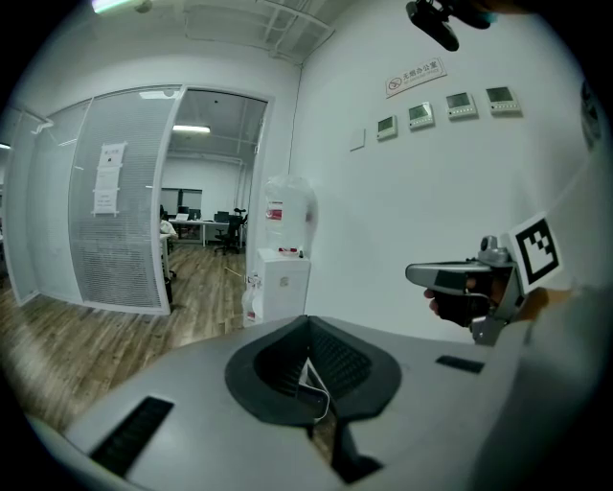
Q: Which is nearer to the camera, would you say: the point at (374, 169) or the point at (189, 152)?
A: the point at (374, 169)
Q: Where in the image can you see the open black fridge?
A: I can't find the open black fridge in this picture.
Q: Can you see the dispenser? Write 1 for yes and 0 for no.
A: 1
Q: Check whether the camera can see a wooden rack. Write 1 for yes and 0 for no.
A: 0
